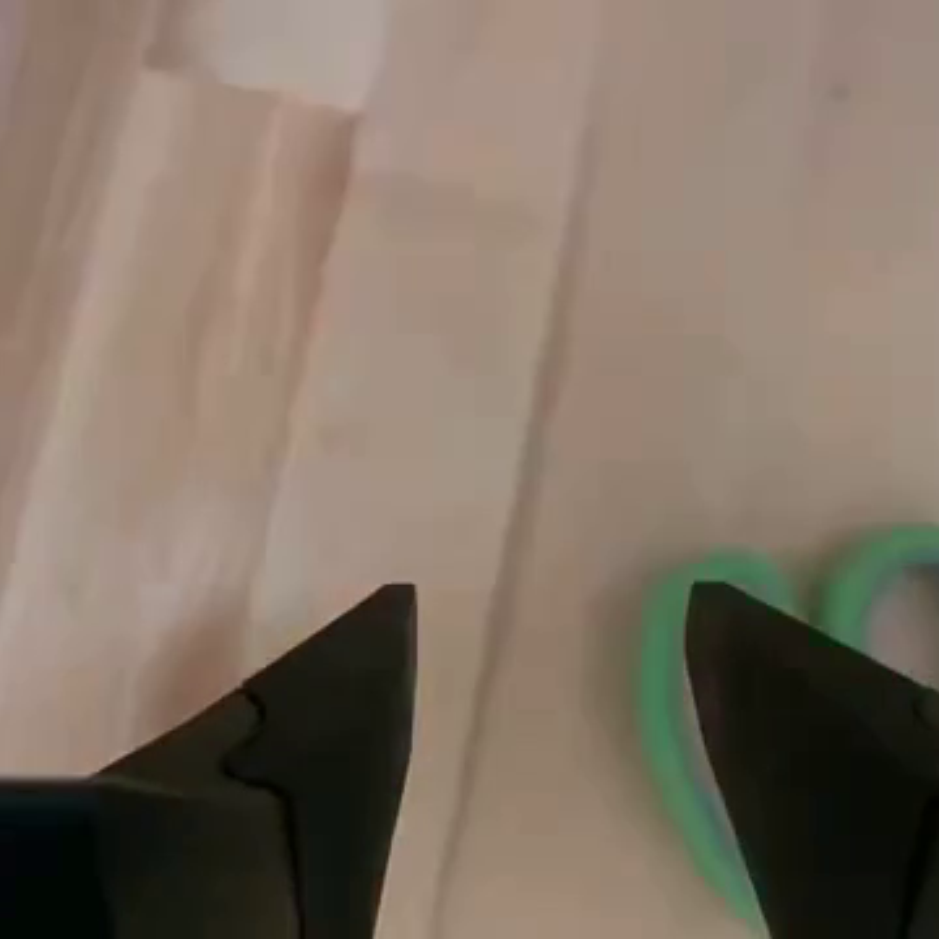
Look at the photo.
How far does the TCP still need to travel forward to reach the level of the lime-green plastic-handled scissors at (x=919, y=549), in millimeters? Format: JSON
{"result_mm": 50}
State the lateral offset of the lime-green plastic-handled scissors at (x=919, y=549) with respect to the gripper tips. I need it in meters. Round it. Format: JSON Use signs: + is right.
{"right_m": 0.07}
